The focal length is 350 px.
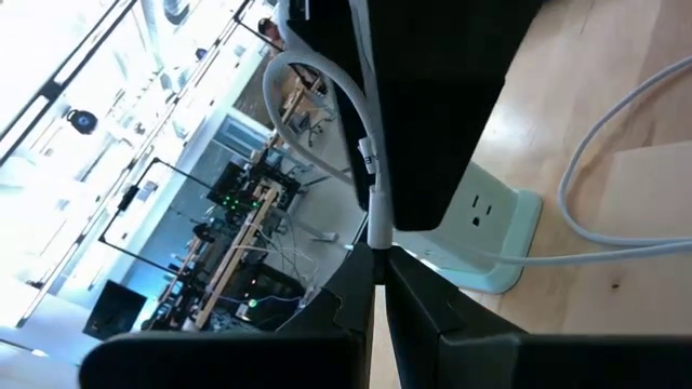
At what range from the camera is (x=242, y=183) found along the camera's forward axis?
11.963ft

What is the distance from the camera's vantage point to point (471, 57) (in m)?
0.07

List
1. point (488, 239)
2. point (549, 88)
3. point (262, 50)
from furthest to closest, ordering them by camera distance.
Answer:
point (262, 50) > point (549, 88) > point (488, 239)

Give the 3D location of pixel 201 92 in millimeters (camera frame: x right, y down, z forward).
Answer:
(-1872, -1340, 4459)

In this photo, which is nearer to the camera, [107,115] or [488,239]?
[488,239]

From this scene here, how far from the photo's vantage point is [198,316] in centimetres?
270.9

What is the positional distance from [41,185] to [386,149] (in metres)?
4.65

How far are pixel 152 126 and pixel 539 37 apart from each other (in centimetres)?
465.1

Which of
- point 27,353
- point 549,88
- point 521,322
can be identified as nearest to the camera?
point 521,322

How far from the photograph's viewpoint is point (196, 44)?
4338 mm

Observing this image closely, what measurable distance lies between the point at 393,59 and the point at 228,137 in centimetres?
480.3

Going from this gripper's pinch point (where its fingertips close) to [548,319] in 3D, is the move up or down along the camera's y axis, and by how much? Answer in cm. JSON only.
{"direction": "down", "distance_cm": 5.2}

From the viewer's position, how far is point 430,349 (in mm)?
64

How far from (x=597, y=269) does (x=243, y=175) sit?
375.6cm

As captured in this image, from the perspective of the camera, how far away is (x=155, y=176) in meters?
3.76

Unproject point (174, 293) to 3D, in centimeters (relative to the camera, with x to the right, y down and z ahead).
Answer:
(-164.5, 91.3, 330.2)

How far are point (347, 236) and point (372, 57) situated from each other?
9.792ft

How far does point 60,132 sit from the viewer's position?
3.52 m

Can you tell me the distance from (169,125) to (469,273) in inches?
185.81

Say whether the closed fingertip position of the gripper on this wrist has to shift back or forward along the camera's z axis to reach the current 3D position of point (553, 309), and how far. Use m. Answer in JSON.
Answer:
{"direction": "forward", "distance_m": 0.094}

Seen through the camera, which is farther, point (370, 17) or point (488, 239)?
point (488, 239)

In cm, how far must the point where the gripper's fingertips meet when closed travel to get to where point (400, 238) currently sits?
14.9

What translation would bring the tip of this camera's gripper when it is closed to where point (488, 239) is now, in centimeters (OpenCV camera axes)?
(8.5, 1.0, 12.8)

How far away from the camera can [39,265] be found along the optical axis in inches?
144.23

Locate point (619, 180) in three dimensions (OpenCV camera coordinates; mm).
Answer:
(164, -10, 210)

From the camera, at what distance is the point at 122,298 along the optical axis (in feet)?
9.83

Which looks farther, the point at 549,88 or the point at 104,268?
the point at 104,268
